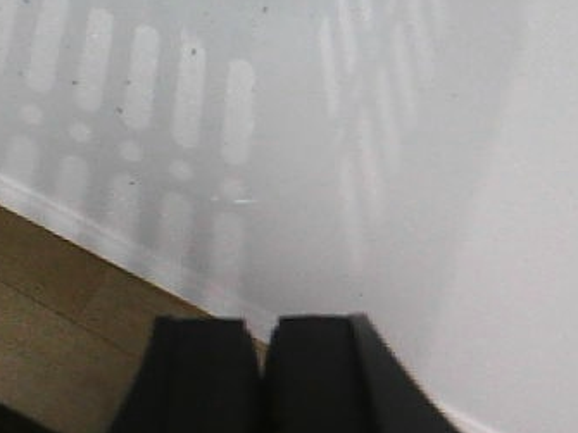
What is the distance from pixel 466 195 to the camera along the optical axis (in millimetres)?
319

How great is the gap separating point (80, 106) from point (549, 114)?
0.179 m

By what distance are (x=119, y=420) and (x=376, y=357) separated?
0.101 feet

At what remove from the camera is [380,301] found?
306 mm

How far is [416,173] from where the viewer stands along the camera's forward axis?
0.320 meters

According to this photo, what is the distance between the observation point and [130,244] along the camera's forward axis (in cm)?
30.2

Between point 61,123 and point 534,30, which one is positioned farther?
point 534,30

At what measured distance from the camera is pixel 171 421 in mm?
91

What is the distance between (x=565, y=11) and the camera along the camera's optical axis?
1.124 ft

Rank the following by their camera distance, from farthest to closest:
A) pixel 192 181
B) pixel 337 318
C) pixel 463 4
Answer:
pixel 463 4 → pixel 192 181 → pixel 337 318

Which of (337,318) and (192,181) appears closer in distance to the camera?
(337,318)

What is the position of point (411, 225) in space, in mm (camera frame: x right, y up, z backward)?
(45, -3, -315)

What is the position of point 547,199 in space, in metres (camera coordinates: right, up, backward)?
(0.096, 0.007, -0.322)

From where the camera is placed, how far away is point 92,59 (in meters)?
0.317

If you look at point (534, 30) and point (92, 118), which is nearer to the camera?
point (92, 118)

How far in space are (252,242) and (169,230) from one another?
30 millimetres

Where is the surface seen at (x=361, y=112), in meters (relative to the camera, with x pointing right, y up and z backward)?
(0.028, 0.039, -0.323)

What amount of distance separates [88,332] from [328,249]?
820 millimetres

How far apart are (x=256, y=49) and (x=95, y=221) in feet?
0.296

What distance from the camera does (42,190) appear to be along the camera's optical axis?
0.303m

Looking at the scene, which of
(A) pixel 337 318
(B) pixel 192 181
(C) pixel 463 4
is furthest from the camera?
(C) pixel 463 4

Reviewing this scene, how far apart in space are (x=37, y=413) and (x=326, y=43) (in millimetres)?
841

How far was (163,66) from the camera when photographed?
31.9 cm
